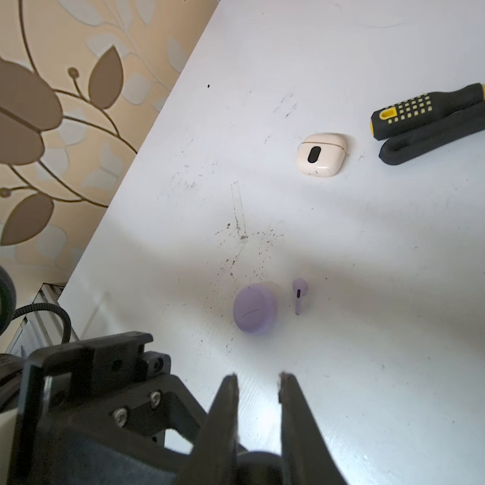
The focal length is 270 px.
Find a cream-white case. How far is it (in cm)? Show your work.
Pixel: (323, 148)
Opposite edges: (299, 148), (343, 159)
Apparent span = √((343 − 299)² + (159 − 148)²) = 45 px
True span ≈ 5.1 cm
Distance = focal length × true span / apparent span = 270 × 5.1 / 45 = 30.6 cm
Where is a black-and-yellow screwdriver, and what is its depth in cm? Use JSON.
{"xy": [431, 106], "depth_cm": 24.7}
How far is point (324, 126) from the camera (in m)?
0.332
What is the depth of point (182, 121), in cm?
49.9
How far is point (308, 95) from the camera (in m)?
0.362
